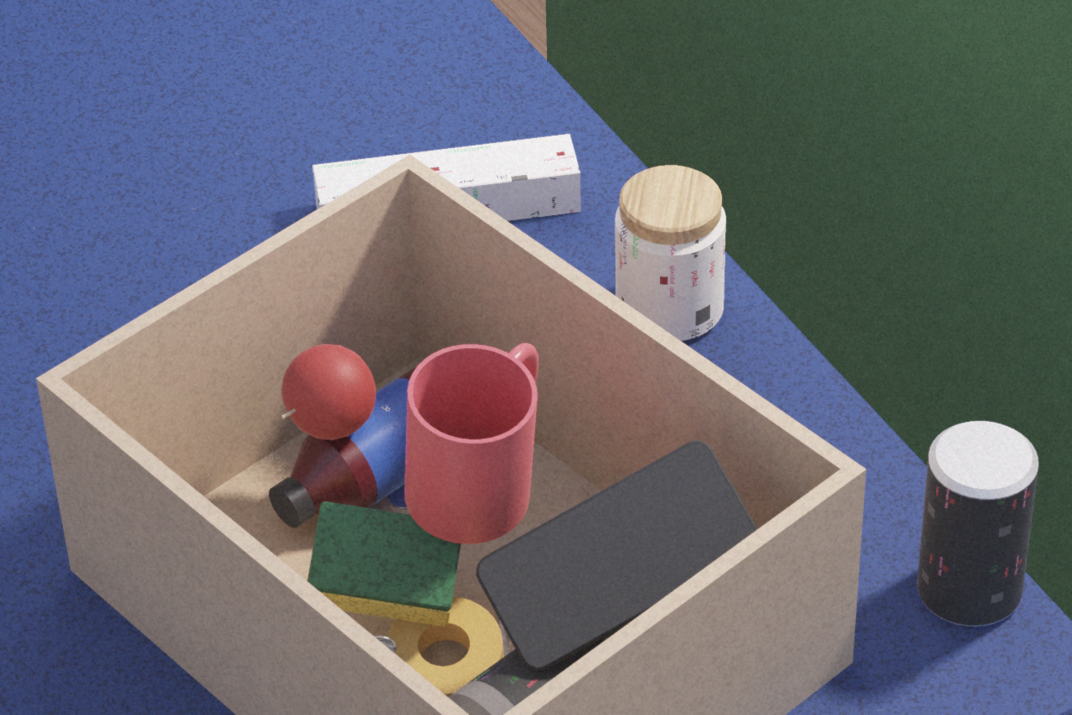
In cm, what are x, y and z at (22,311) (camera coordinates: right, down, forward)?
(-35.7, -3.2, 220.9)

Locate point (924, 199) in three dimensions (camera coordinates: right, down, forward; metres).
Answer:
(0.323, -0.131, 2.645)

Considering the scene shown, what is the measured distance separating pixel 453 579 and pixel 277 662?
13.4 cm

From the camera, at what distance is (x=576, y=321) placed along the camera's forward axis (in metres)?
1.98

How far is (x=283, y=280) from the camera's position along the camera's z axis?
201.5 cm

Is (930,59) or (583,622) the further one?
(930,59)

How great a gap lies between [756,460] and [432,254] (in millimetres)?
294

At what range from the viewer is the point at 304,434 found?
2.11 m

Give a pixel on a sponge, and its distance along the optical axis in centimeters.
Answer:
[383,564], 192.8 centimeters

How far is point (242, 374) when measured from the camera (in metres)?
2.03

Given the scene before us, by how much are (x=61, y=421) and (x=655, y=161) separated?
4.181 ft

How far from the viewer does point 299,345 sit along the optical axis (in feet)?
6.76

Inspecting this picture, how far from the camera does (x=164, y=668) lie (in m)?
1.97

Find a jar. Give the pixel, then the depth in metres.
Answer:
(672, 249), 2.109 metres

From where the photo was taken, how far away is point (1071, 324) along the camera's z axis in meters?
2.50

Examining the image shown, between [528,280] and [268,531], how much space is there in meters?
0.24

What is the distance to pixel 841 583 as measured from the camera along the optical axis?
189.3 centimetres

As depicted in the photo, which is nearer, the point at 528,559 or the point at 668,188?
the point at 528,559
